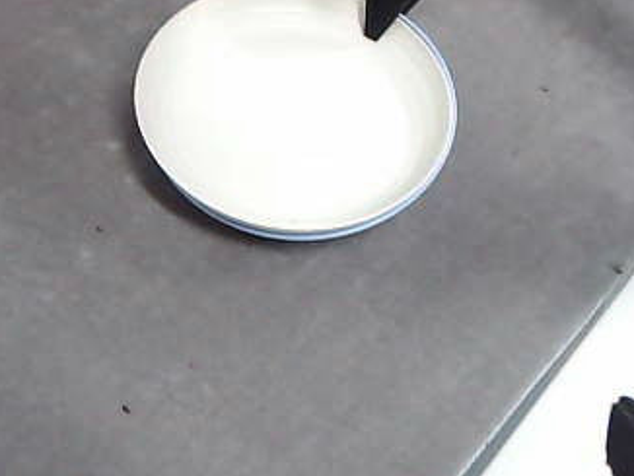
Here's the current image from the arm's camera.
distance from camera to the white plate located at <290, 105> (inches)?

23.9 in

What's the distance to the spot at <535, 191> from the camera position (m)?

0.609 m

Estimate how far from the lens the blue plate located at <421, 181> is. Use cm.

56.4 cm

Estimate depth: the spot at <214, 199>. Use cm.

54.4 cm

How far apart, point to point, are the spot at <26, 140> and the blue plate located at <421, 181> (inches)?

10.2 in

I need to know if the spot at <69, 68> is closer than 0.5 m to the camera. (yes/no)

no

